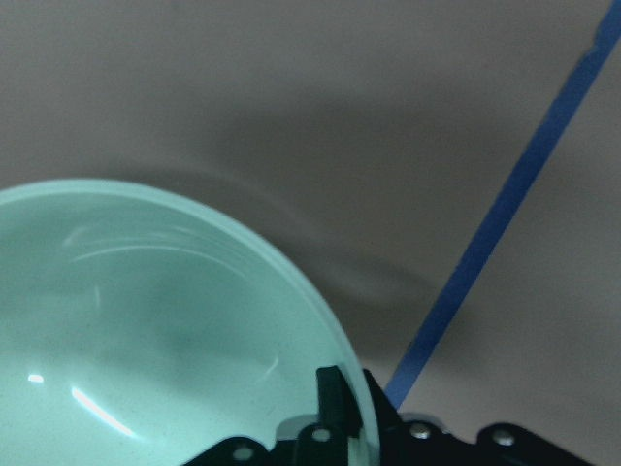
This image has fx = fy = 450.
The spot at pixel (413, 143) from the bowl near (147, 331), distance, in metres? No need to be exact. approx 0.13m
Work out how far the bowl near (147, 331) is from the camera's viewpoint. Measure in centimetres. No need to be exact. Maybe 18cm.
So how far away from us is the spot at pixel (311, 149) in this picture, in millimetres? Close to 172mm.
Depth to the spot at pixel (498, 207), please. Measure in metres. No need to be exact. It's roughly 0.18m from the lens.
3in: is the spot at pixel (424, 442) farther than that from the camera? yep
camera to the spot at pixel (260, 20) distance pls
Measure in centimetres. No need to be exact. I'd estimate 17cm.
